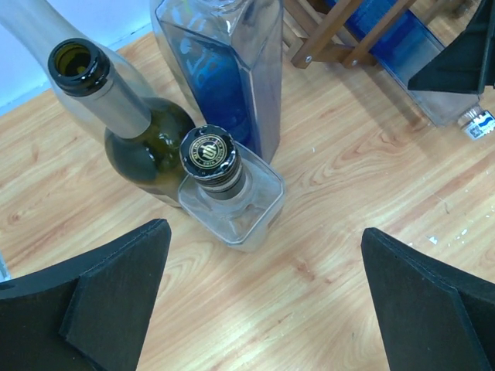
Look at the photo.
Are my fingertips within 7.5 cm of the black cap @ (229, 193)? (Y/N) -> Y
